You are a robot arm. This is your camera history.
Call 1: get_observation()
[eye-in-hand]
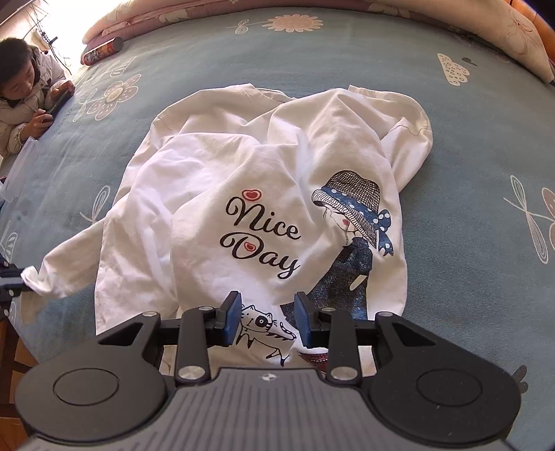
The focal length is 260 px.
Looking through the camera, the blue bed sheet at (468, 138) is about 26.9 cm away.
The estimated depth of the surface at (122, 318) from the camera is 19.1 cm.
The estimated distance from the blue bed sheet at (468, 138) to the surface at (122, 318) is 47.1 cm.
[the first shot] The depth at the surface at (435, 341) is 6.3 cm.
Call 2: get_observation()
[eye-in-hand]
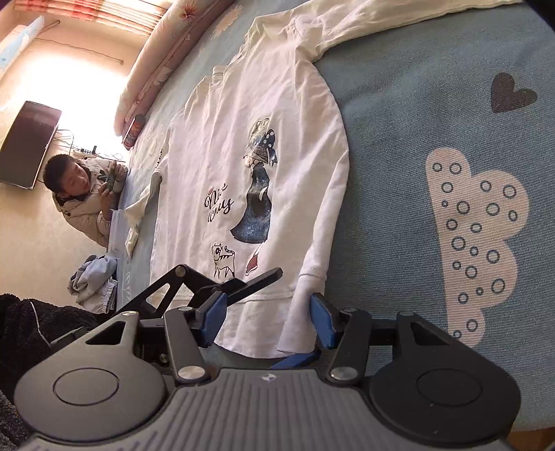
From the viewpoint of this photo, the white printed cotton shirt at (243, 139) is 33.1 cm away.
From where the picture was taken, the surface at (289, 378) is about 5.7 cm away.
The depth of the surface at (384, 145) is 18.3 cm.
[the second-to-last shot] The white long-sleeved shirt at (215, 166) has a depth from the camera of 29.0 cm.
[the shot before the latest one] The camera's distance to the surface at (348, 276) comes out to 20.2 cm.
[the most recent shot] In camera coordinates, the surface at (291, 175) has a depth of 25.0 cm.
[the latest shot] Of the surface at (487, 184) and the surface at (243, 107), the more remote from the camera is the surface at (243, 107).
